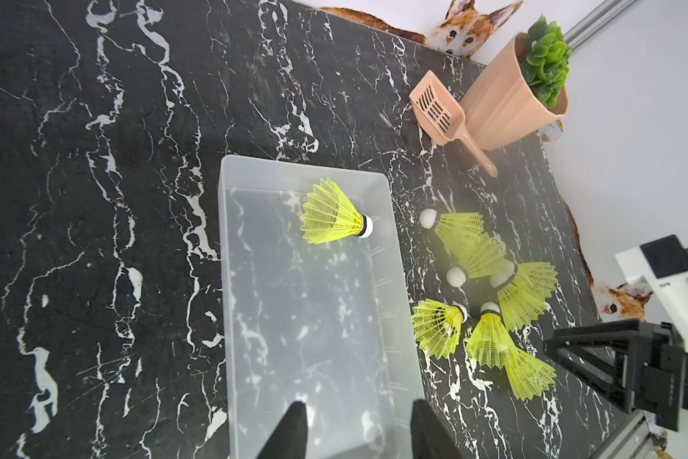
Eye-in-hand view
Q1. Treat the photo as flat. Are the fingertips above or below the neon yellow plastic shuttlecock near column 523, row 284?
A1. below

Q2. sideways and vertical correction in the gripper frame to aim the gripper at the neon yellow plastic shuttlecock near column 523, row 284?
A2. 25.5 cm right / 15.8 cm down

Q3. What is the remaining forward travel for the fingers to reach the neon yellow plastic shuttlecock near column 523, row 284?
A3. 32.0 cm

